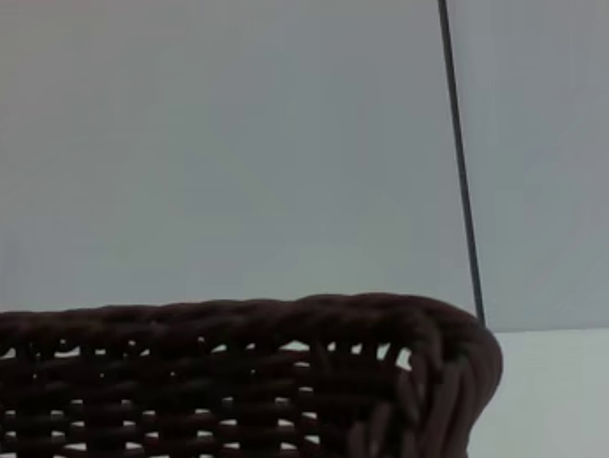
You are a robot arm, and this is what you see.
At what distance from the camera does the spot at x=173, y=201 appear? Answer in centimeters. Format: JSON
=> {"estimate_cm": 61.8}
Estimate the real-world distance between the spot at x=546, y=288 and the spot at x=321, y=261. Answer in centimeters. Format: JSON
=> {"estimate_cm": 12.5}
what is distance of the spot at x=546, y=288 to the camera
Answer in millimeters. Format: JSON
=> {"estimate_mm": 565}
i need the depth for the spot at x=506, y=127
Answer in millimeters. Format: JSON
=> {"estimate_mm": 540}
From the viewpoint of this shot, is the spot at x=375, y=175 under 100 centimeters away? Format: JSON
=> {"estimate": true}
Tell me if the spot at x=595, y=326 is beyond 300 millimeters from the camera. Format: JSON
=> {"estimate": true}
